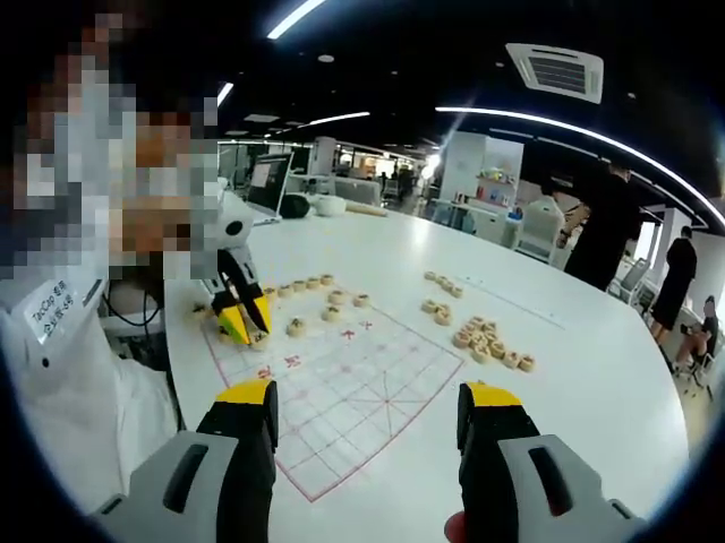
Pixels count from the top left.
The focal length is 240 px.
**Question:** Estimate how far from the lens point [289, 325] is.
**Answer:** Approximately 0.297 m.

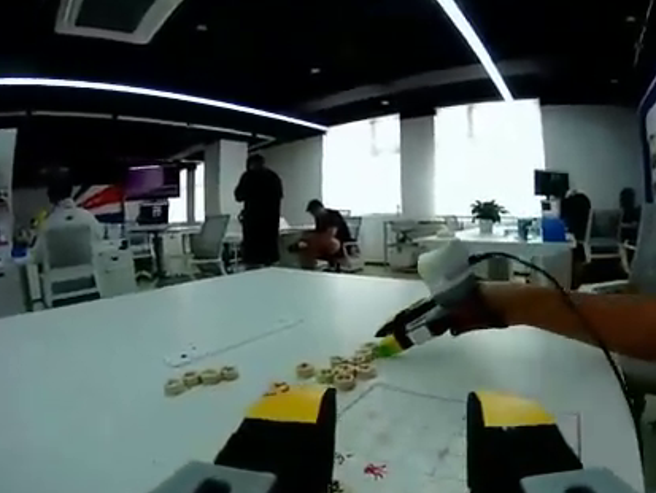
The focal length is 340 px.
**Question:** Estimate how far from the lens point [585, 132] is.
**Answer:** Approximately 3.335 m.

